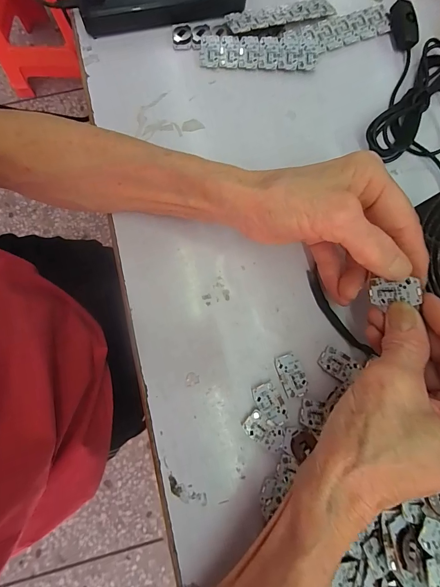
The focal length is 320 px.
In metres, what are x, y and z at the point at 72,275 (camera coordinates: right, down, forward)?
(-0.226, -0.033, 0.477)

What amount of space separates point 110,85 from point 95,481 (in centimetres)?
41.2

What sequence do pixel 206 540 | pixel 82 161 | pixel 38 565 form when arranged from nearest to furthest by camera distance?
1. pixel 82 161
2. pixel 206 540
3. pixel 38 565

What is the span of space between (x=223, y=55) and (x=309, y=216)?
20.8cm

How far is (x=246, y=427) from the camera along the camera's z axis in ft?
0.787

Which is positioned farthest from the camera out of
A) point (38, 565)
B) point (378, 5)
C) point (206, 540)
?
point (38, 565)

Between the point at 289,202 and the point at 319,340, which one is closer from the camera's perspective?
the point at 289,202

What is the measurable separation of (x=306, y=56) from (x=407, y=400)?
0.288 metres

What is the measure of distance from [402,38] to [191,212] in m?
0.274

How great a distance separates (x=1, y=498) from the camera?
0.779ft

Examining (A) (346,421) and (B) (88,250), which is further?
(B) (88,250)

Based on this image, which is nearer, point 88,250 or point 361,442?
point 361,442

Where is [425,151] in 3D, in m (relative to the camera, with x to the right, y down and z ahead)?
(0.177, -0.126, 0.278)

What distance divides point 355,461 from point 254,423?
84 millimetres

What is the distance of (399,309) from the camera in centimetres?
20.0

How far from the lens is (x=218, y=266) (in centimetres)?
25.5

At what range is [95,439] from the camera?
0.372 meters

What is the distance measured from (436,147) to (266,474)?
296 millimetres

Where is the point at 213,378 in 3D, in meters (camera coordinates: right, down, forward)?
(-0.007, 0.058, 0.246)

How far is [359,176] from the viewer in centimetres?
18.3

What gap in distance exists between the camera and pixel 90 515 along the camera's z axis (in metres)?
0.962

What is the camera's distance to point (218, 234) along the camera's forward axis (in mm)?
255

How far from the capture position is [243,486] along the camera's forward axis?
240 millimetres
